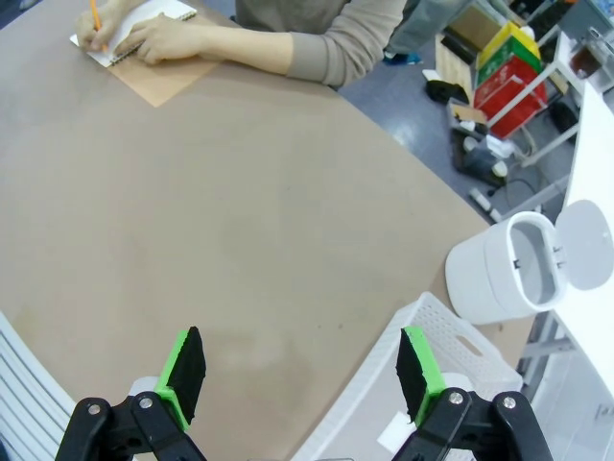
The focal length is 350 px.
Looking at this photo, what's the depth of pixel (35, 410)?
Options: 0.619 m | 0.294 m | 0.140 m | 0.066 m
0.294 m
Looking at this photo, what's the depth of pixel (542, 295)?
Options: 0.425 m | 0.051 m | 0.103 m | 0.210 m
0.425 m
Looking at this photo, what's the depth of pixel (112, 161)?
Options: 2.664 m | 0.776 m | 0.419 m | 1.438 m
0.419 m
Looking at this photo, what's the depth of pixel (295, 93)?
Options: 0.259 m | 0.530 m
0.530 m
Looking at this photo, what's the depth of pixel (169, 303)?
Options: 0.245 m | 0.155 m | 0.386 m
0.386 m
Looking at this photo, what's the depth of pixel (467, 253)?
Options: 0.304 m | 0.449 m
0.449 m
